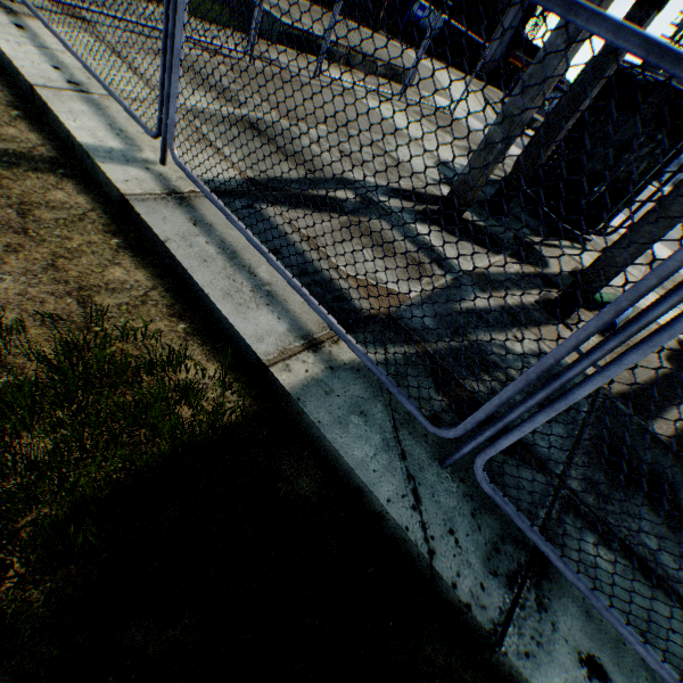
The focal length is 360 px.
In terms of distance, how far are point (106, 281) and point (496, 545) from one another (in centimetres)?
317

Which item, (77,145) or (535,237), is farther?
(535,237)

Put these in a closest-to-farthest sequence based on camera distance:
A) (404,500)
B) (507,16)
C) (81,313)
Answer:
(404,500), (81,313), (507,16)

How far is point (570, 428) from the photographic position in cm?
343

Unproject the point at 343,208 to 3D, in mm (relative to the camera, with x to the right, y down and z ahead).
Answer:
(17, -1662, 4596)

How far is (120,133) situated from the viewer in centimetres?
365

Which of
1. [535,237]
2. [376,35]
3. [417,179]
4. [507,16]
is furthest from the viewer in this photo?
[507,16]

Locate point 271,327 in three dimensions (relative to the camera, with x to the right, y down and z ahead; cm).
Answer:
(-53, -10, 272)

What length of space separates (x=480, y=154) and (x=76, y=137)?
187 inches

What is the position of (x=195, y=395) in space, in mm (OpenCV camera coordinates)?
(-882, 327, 2174)

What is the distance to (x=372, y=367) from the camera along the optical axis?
2617 millimetres

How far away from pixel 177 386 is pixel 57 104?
3.44 m

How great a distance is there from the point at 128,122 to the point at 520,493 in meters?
5.09

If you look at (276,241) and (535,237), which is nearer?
(276,241)

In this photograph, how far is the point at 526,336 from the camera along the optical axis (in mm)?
4311

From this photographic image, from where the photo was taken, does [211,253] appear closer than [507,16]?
Yes

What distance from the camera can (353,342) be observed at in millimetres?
2689

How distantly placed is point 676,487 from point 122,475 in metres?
4.65

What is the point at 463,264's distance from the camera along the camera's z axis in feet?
16.3

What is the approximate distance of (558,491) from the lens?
2.81 m

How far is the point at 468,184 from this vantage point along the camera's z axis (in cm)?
531

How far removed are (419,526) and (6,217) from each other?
3534 mm

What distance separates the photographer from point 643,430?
395 centimetres
